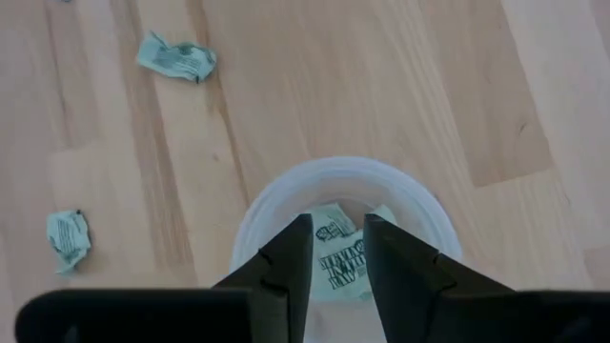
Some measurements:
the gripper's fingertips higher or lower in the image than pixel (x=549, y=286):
Higher.
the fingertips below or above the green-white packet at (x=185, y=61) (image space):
Below.
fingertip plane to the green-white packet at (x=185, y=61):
12.3 centimetres.
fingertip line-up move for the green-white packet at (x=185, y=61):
Left 9.2 centimetres and up 5.4 centimetres.
